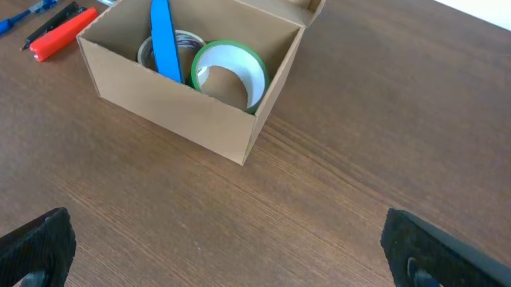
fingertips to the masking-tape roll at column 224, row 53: 29.7 cm
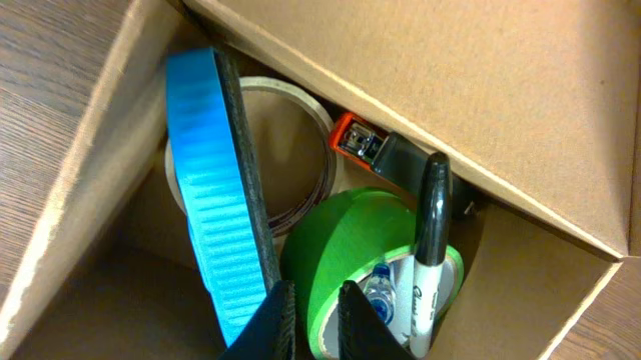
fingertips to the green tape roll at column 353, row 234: 5.7 cm
